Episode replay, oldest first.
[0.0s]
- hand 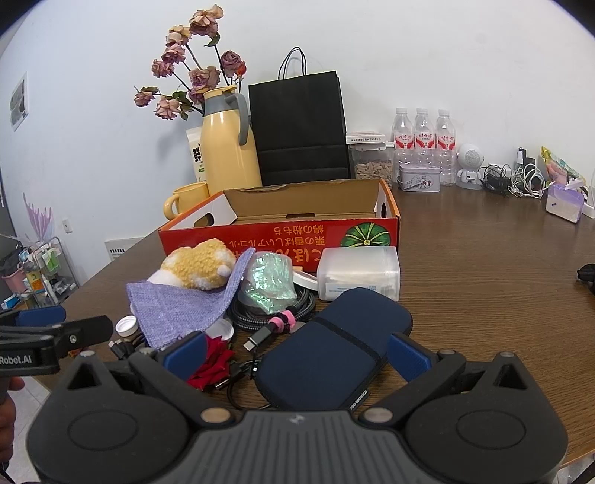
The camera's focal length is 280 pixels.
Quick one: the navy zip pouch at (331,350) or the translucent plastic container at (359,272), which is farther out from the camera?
the translucent plastic container
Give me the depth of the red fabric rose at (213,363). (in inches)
8.3 inches
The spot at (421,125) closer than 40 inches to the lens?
yes
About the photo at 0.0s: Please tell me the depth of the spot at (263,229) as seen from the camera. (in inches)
12.9 inches
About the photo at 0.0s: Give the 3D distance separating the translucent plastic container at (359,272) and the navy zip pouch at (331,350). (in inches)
4.0 inches
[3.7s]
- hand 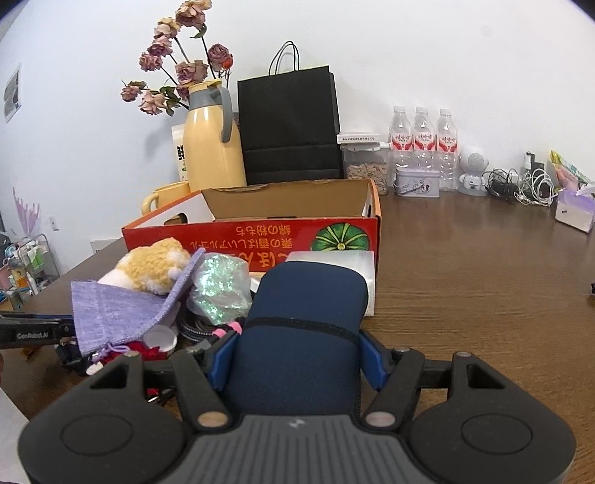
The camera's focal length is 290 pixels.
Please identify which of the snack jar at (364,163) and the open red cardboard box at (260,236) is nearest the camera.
the open red cardboard box
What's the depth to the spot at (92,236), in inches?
45.4 inches
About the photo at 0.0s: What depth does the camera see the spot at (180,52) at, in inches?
19.0 inches
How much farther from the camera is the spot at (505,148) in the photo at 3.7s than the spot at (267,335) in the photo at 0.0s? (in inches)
15.5 inches
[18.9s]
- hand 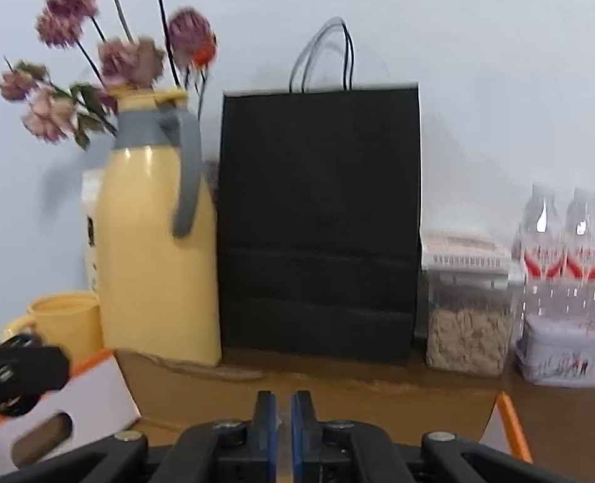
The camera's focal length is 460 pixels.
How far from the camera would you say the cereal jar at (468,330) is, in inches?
19.4 inches
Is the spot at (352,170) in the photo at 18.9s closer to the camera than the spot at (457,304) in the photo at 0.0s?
no
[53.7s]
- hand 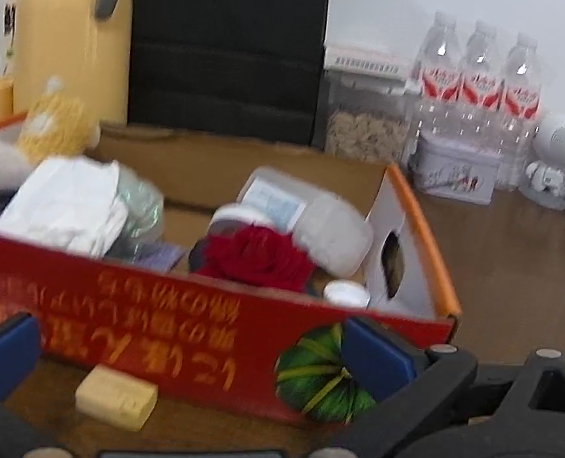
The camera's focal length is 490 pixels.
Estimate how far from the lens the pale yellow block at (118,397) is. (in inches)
7.6 inches
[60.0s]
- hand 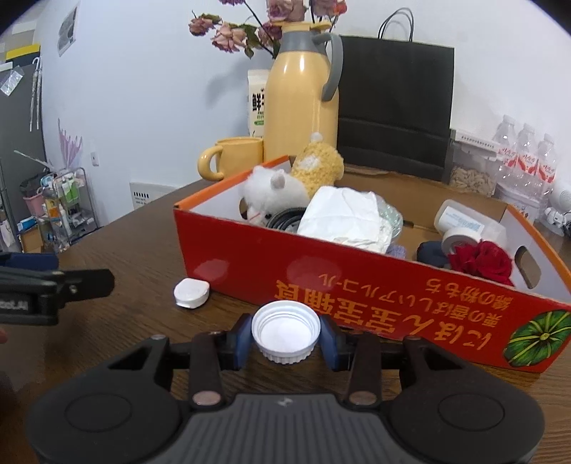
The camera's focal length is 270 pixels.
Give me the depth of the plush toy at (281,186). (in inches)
9.6 inches
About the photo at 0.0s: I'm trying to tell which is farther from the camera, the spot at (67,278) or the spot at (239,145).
the spot at (67,278)
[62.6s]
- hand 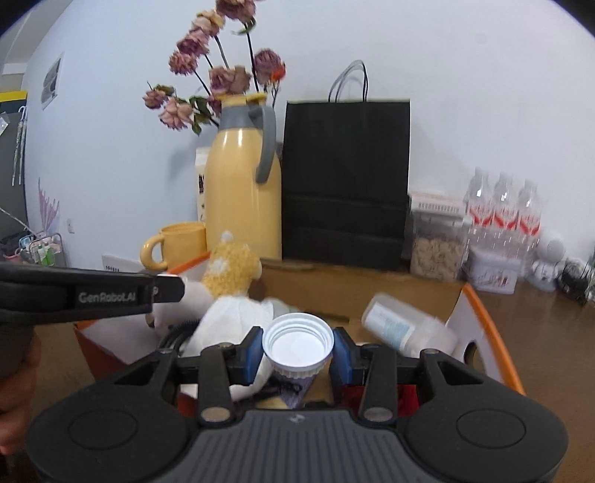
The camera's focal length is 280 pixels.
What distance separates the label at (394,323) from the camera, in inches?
9.4 inches
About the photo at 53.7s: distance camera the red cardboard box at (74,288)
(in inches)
7.4 inches
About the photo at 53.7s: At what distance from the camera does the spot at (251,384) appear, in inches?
7.9 inches
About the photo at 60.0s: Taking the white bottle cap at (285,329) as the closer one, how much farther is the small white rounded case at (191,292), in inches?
2.5 inches
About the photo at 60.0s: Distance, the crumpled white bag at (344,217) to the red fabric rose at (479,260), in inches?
4.7 inches
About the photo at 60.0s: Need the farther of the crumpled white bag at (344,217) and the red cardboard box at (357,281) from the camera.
the crumpled white bag
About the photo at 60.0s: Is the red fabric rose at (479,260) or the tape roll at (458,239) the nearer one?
the red fabric rose
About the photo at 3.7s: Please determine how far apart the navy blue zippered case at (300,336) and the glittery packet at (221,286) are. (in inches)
4.9 inches
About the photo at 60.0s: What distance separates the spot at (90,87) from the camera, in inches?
36.1 inches
